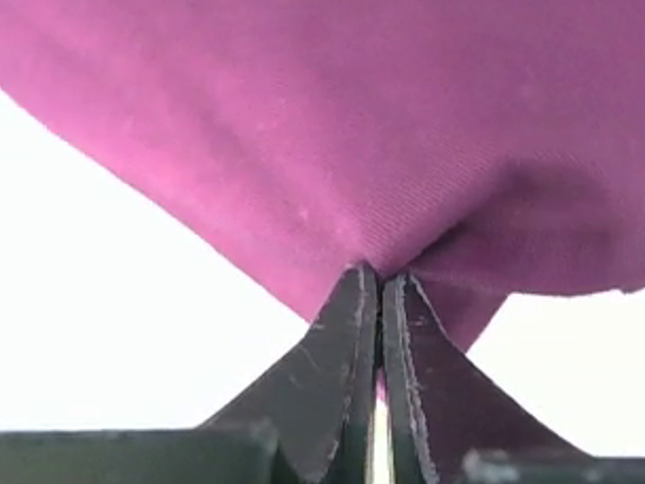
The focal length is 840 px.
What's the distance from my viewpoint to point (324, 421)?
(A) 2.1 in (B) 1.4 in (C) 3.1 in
C
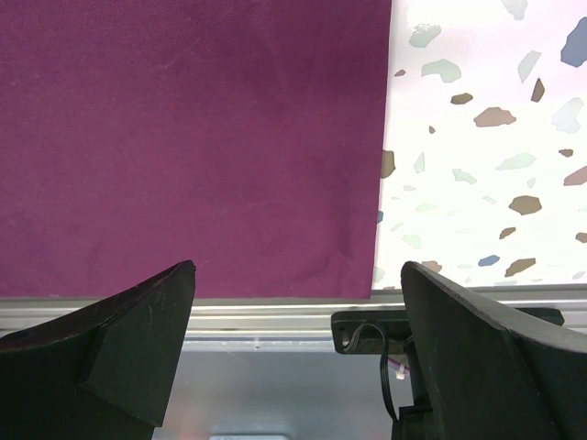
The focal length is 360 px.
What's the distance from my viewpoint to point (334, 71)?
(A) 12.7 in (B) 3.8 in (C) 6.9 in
C
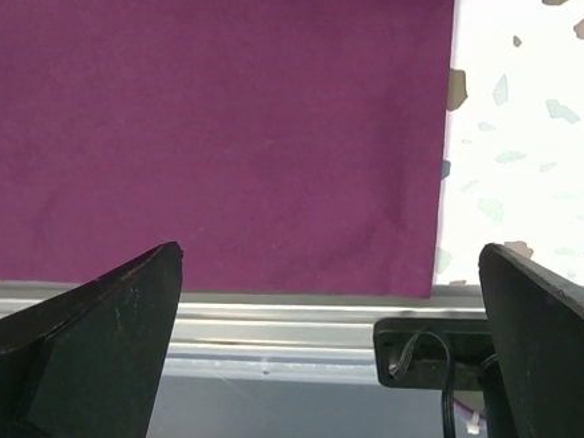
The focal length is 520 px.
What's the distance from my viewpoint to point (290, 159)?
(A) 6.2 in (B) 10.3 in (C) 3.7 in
B
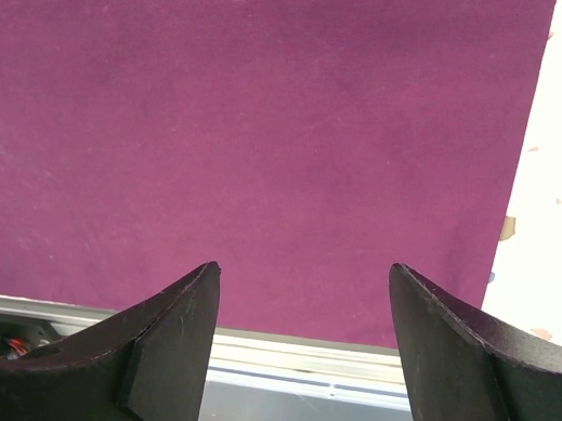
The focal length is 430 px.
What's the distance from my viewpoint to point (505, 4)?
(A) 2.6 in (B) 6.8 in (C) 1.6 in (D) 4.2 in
B
